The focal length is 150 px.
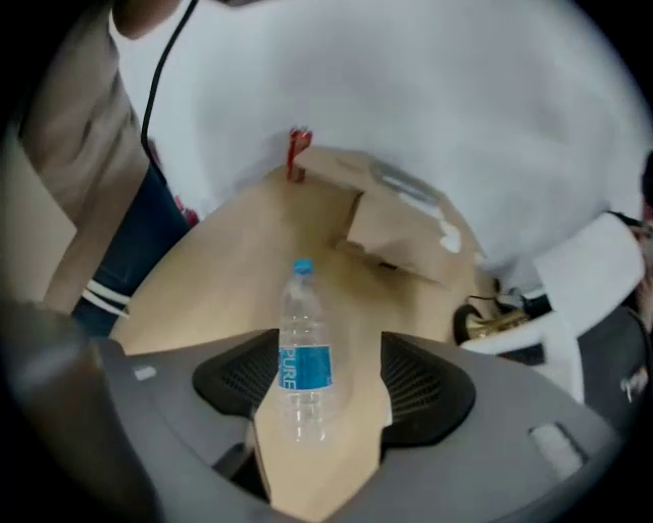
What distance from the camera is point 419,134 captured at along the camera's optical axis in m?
0.266

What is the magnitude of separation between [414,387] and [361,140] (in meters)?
0.439

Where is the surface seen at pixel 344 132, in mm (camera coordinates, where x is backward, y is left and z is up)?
(-305, -39, 305)

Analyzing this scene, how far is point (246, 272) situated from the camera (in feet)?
0.623

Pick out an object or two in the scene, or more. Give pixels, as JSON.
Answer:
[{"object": "clear plastic bottle", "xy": [303, 358]}]

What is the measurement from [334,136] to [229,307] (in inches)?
16.16

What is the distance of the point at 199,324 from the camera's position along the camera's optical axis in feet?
0.467

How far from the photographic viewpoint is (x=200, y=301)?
15.5 centimetres

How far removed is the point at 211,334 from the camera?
141 millimetres

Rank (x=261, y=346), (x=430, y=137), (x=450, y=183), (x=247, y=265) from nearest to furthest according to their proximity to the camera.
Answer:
1. (x=261, y=346)
2. (x=247, y=265)
3. (x=430, y=137)
4. (x=450, y=183)

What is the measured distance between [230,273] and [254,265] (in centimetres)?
3.4

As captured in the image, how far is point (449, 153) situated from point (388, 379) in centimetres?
48.0

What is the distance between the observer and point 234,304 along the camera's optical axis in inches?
6.51

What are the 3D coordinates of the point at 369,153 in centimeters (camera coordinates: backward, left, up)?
(-33.6, -10.5, 26.8)

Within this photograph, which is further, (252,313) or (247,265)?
(247,265)

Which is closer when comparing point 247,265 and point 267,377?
point 267,377

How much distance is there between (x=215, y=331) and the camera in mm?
144

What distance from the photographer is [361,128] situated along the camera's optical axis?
295 millimetres
